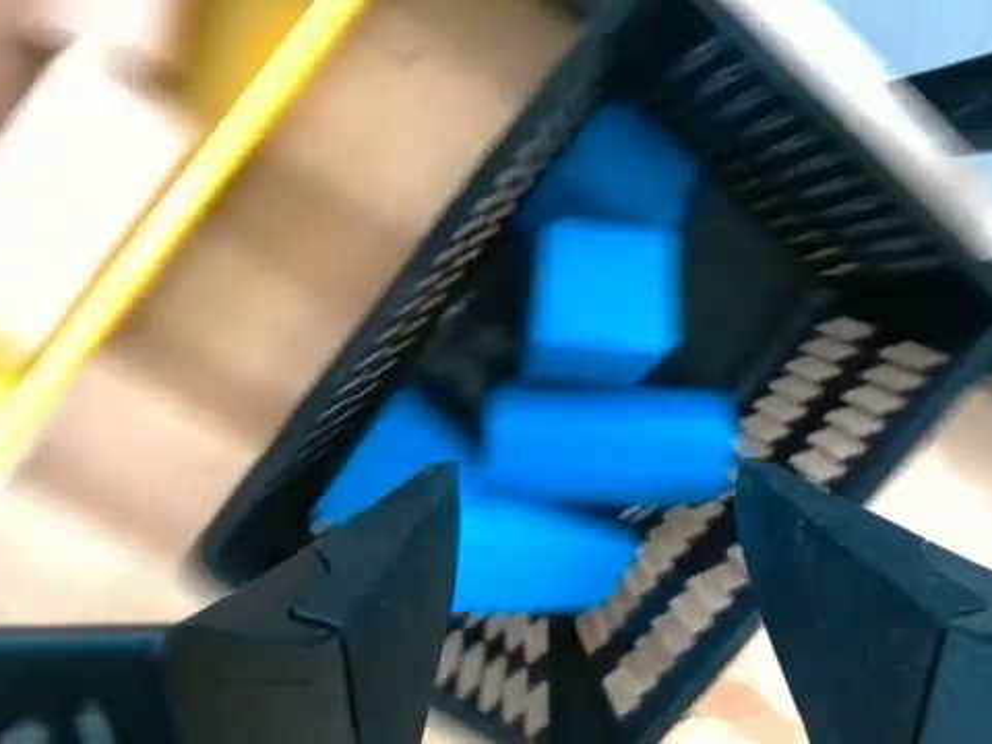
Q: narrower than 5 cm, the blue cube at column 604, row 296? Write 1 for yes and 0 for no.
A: 1
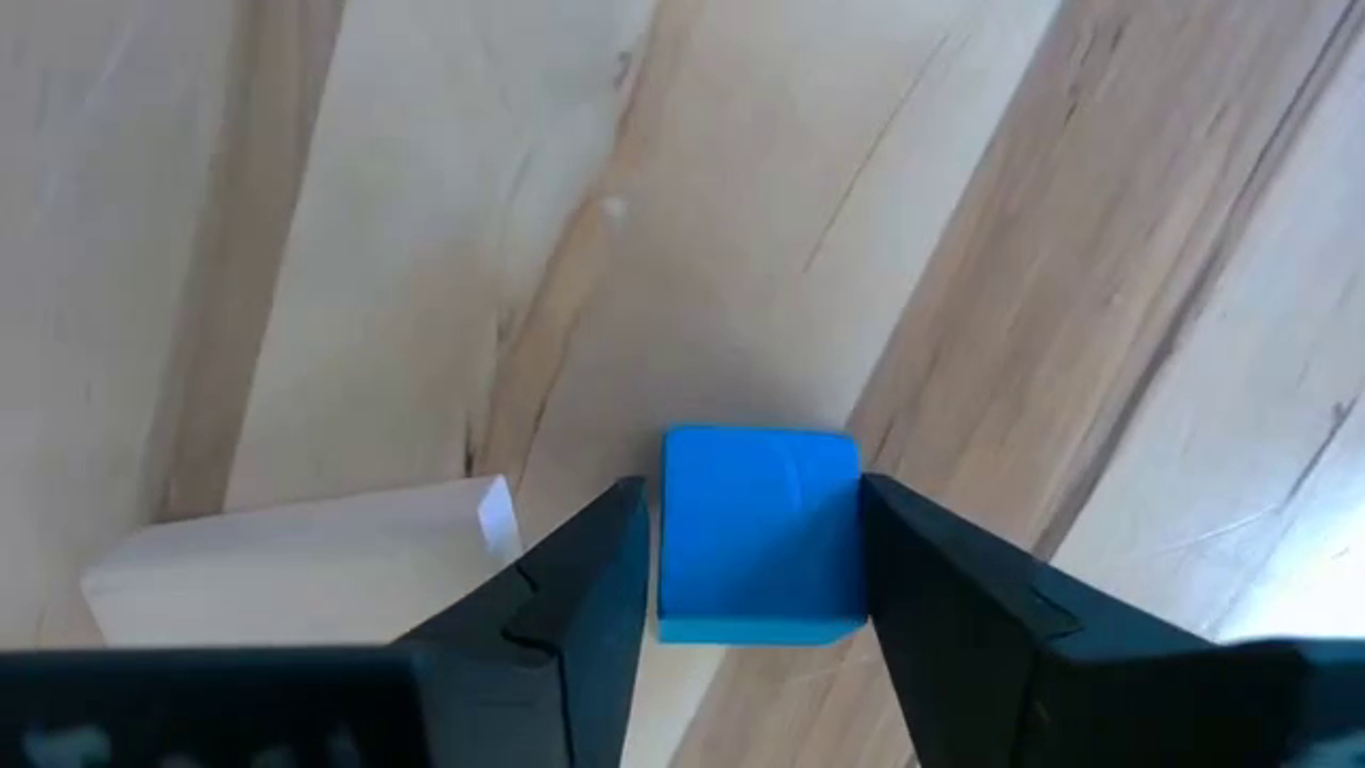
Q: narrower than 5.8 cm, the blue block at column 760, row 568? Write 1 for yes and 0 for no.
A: 1
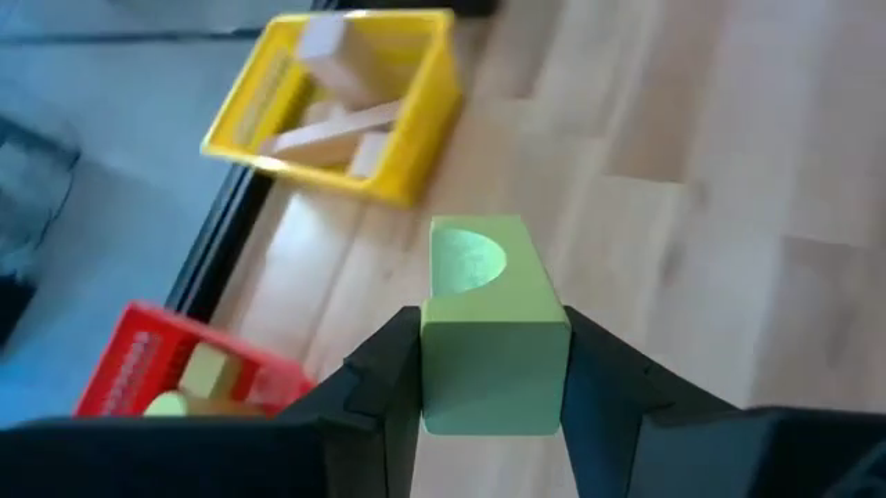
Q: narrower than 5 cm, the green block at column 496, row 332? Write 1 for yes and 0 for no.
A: 1
